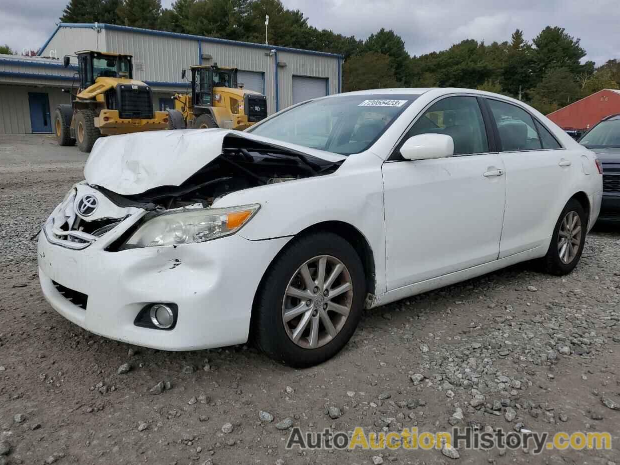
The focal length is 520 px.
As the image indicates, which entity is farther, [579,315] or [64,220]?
[579,315]

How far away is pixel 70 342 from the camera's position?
10.1 ft

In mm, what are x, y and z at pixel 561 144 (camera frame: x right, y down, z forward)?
(2187, -765, 4571)

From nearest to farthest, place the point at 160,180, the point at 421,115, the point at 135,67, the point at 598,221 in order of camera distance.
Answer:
the point at 160,180 → the point at 421,115 → the point at 598,221 → the point at 135,67

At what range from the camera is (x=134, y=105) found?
15.8 metres

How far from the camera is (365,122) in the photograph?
11.2 feet

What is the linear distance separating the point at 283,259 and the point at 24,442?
1.37 m

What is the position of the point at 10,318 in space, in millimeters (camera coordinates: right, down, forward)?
(-1951, 559, 3410)

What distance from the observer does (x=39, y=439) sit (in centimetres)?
222

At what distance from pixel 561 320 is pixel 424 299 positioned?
936 mm

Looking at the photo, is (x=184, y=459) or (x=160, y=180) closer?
(x=184, y=459)

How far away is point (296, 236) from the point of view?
269 centimetres

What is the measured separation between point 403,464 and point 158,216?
1579 mm

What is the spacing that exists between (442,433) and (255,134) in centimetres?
256

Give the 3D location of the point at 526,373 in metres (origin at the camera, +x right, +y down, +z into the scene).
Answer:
(1.18, 0.77, 2.86)

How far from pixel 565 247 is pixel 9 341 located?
429 centimetres

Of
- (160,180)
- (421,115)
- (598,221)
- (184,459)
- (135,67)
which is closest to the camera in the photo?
(184,459)

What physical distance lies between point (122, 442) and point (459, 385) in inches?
65.1

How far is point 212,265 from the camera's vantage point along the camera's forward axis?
2.41 m

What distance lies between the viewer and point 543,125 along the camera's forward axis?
4.49m

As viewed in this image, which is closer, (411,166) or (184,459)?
(184,459)

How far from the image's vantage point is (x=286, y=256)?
2.61 metres

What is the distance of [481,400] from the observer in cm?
257
